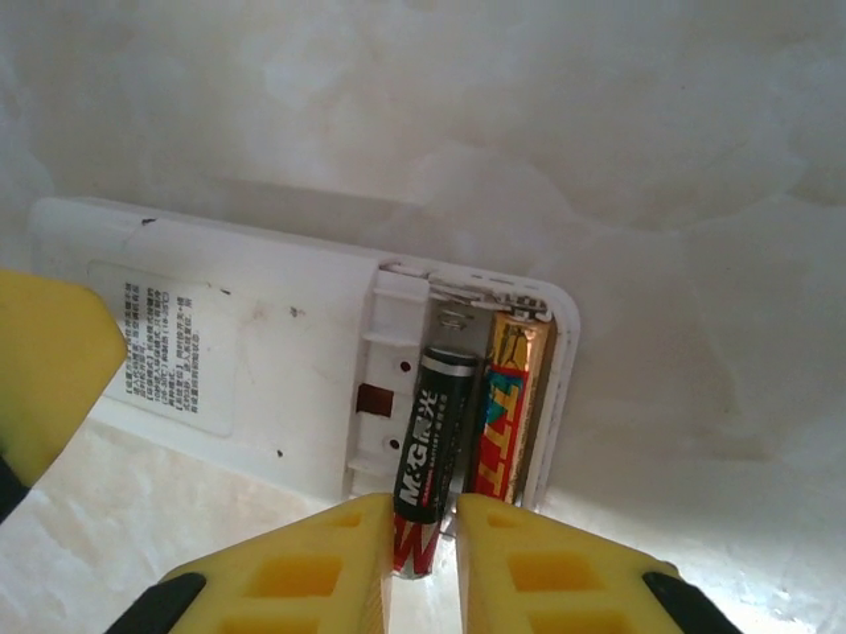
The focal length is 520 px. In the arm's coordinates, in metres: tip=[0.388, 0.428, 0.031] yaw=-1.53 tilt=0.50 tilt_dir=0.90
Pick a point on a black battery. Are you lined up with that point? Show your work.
Black battery: pixel (436, 429)
Spot straight below the gripper: (426, 518)
Gap right in the picture ≈ 0.003 m
Gap up in the picture ≈ 0.017 m
Picture right, in the arm's axes = (cos(yaw), sin(yaw)) = (cos(-1.53), sin(-1.53)) = (0.041, -0.999)
Picture up, in the arm's axes = (-sin(yaw), cos(yaw)) = (0.999, 0.041)
Move = gap right * picture right + gap up * picture up = 0.003 * (0.041, -0.999) + 0.017 * (0.999, 0.041) = (0.017, -0.002) m
New position = tip + move = (0.388, 0.428) + (0.017, -0.002) = (0.405, 0.426) m
Distance to move = sqrt(0.017^2 + (-0.002)^2) = 0.017 m
Lined up (within 0.02 m)? 0.017 < 0.02, so yes
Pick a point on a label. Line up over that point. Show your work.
Label: pixel (165, 350)
Spot straight below the gripper: (426, 518)
Gap right in the picture ≈ -0.058 m
Gap up in the picture ≈ 0.027 m
Picture right, in the arm's axes = (cos(yaw), sin(yaw)) = (cos(-1.53), sin(-1.53)) = (0.041, -0.999)
Picture up, in the arm's axes = (-sin(yaw), cos(yaw)) = (0.999, 0.041)
Move = gap right * picture right + gap up * picture up = -0.058 * (0.041, -0.999) + 0.027 * (0.999, 0.041) = (0.025, 0.059) m
New position = tip + move = (0.388, 0.428) + (0.025, 0.059) = (0.413, 0.487) m
Distance to move = sqrt(0.025^2 + 0.059^2) = 0.064 m
Already lined up (within 0.02 m)? 0.064 >= 0.02, so no
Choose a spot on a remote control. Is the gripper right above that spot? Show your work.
Remote control: pixel (265, 330)
Spot straight below the gripper: (426, 518)
Gap right in the picture ≈ -0.032 m
Gap up in the picture ≈ 0.032 m
Picture right, in the arm's axes = (cos(yaw), sin(yaw)) = (cos(-1.53), sin(-1.53)) = (0.041, -0.999)
Picture up, in the arm's axes = (-sin(yaw), cos(yaw)) = (0.999, 0.041)
Move = gap right * picture right + gap up * picture up = -0.032 * (0.041, -0.999) + 0.032 * (0.999, 0.041) = (0.031, 0.033) m
New position = tip + move = (0.388, 0.428) + (0.031, 0.033) = (0.419, 0.461) m
Distance to move = sqrt(0.031^2 + 0.033^2) = 0.045 m
Lined up (within 0.02 m)? 0.045 >= 0.02, so no
